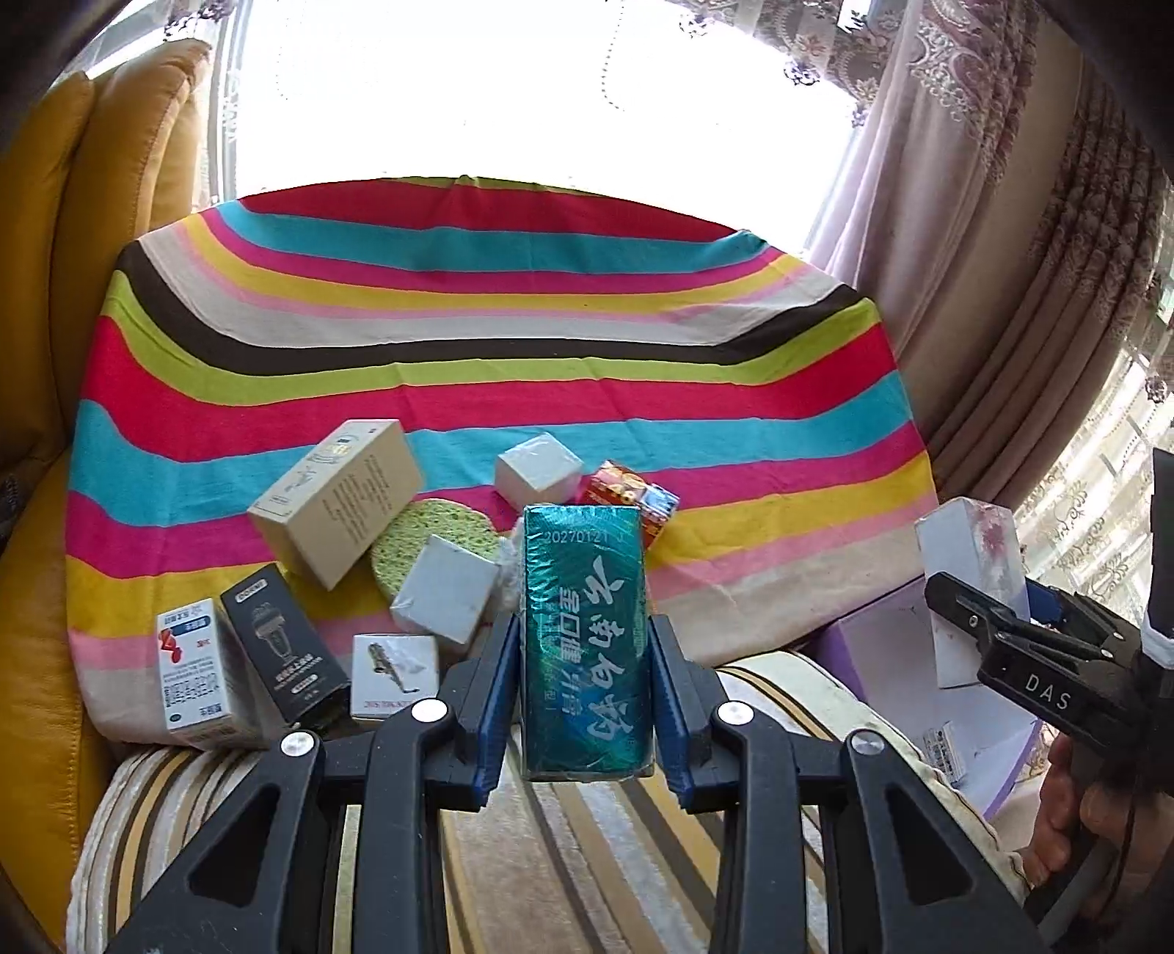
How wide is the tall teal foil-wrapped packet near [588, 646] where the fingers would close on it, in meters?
0.029 meters.

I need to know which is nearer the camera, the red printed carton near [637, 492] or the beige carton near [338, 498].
The beige carton.

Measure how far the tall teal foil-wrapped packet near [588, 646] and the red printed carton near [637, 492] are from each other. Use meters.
0.202 meters.

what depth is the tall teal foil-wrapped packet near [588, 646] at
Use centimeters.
10.0 centimeters.

